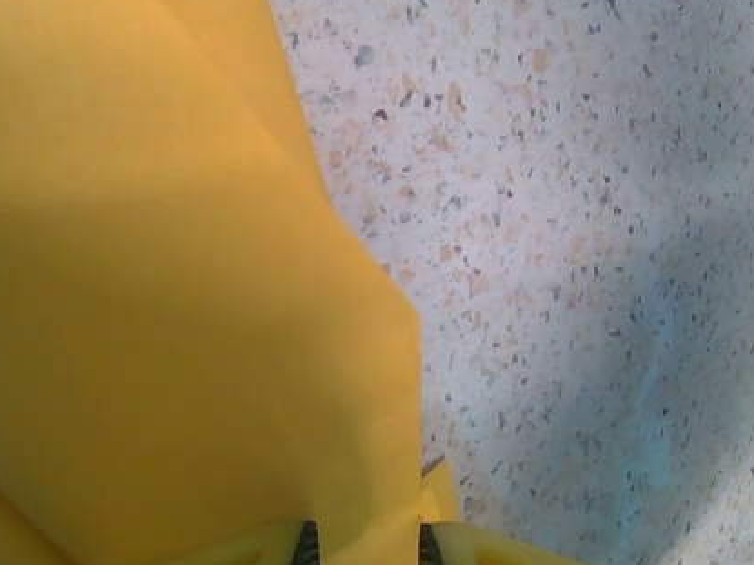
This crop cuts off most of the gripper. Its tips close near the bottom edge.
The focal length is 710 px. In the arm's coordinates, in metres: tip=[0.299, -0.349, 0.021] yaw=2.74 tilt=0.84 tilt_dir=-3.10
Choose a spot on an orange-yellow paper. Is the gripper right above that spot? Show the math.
Orange-yellow paper: at (53, 209)
Where the gripper would land: (336, 539)
Gap right in the image ≈ -0.036 m
Gap up in the image ≈ 0.046 m
Image right, in the arm's axes = (cos(yaw), sin(yaw)) = (cos(2.74), sin(2.74)) = (-0.920, 0.391)
Image up, in the arm's axes = (-sin(yaw), cos(yaw)) = (-0.391, -0.920)
Move = gap right × image right + gap up × image up = -0.036 × (-0.920, 0.391) + 0.046 × (-0.391, -0.920) = (0.015, -0.056) m
New position = tip + move = (0.299, -0.349) + (0.015, -0.056) = (0.314, -0.405) m
Distance to move = √(0.015² + (-0.056)²) = 0.058 m
Lined up (within 0.02 m)? 0.058 ≥ 0.02, so no
